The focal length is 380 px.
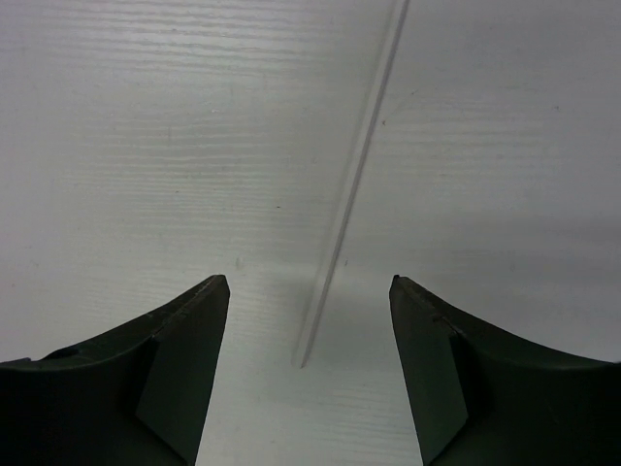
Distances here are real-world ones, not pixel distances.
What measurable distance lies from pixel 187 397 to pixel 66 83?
16.4cm

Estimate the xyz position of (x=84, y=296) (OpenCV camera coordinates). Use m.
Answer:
(-0.120, 0.035, 0.205)

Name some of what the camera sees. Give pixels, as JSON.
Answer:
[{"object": "clear plastic utensil", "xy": [354, 175]}]

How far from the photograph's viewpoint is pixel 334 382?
0.203 metres

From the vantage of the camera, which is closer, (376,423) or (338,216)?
(338,216)

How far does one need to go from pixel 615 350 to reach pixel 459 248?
0.094 metres

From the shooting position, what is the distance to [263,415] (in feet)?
0.691

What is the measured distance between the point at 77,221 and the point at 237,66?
0.114m

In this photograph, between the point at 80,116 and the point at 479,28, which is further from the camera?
the point at 80,116

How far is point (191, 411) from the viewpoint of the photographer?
105 mm

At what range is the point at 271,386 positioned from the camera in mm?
207

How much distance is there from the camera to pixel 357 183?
7.09 inches

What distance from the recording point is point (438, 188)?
0.177 meters

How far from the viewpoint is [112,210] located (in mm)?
193

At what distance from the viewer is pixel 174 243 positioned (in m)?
0.194

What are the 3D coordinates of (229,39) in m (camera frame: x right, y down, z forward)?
(-0.035, -0.087, 0.172)

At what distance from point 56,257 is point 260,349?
119 mm
